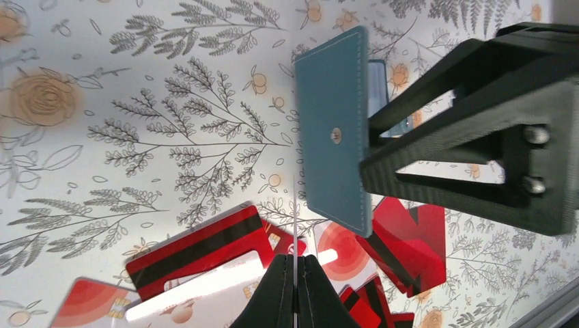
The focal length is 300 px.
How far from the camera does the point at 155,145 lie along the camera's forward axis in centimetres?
17.6

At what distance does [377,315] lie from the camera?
25.9cm

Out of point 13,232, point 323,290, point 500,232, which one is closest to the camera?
point 323,290

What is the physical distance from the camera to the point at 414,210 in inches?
10.64

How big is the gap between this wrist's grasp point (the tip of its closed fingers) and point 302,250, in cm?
13.2

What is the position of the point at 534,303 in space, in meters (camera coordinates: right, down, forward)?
(0.308, 0.177, 0.370)

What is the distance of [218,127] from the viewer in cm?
19.1

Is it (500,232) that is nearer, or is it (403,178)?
(403,178)

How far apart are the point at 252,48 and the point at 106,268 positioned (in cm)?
16.2

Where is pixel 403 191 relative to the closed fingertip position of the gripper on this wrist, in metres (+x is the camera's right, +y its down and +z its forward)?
(0.049, -0.022, 0.037)

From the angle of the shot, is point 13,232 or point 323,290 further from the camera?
point 13,232

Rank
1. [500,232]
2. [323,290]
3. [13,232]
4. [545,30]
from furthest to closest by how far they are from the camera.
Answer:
1. [500,232]
2. [13,232]
3. [545,30]
4. [323,290]

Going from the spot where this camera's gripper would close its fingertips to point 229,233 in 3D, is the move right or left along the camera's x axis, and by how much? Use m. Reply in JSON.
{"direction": "left", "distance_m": 0.043}

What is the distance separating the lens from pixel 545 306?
0.382m

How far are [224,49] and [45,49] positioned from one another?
0.094 m

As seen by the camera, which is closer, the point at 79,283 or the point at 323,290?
the point at 323,290

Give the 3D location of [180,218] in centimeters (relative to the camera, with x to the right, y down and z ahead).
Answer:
(-6.9, 3.5, 18.5)

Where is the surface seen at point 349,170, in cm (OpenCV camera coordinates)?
(3.2, 0.4, 16.1)

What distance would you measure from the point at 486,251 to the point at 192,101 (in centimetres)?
33.6

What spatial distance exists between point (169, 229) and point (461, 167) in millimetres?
272

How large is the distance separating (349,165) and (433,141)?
0.170 ft

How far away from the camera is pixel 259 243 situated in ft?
0.673

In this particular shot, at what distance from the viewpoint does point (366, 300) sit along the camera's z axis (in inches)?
9.96

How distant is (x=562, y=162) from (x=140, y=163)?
0.646ft

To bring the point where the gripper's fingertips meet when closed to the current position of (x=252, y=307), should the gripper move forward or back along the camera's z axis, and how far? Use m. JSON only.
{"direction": "back", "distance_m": 0.034}

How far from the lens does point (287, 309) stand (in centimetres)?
6.8

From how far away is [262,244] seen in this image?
0.675ft
